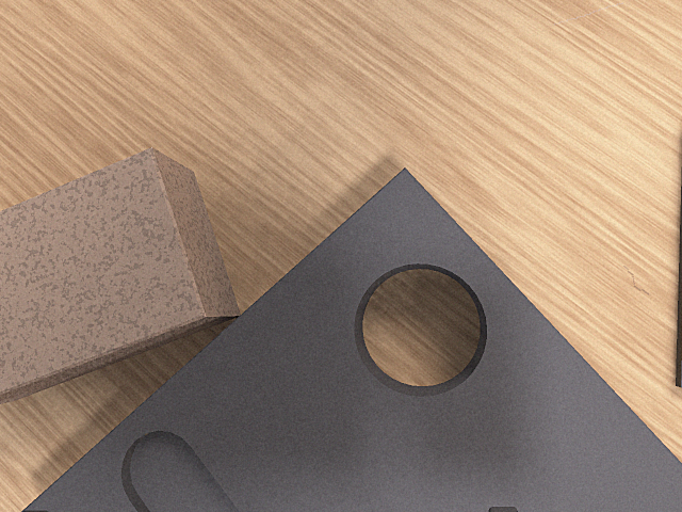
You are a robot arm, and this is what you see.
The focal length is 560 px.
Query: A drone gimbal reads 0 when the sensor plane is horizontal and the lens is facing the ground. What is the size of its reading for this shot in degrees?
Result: 10
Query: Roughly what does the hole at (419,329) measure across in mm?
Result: 38
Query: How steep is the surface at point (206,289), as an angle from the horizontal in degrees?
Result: 90
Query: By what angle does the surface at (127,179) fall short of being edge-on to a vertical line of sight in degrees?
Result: 90
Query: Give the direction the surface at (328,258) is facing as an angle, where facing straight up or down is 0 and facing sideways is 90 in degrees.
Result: 0
